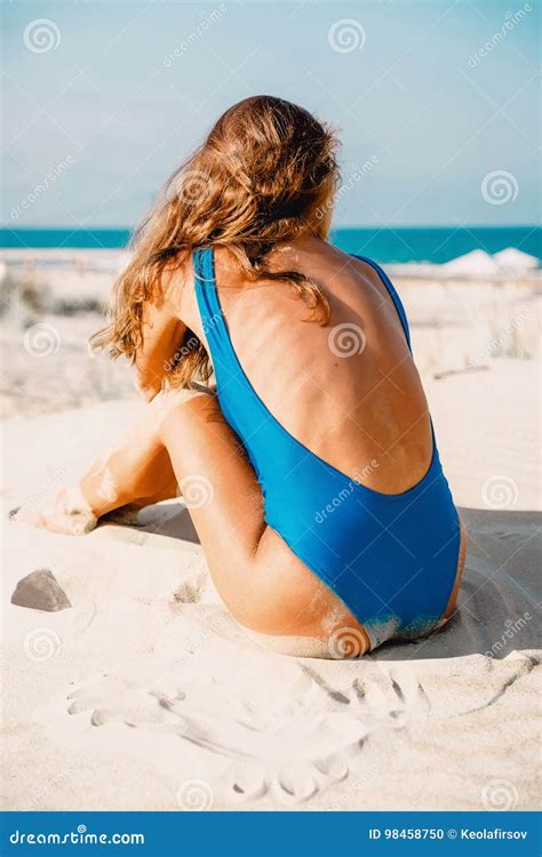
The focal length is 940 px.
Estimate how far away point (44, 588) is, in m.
3.240
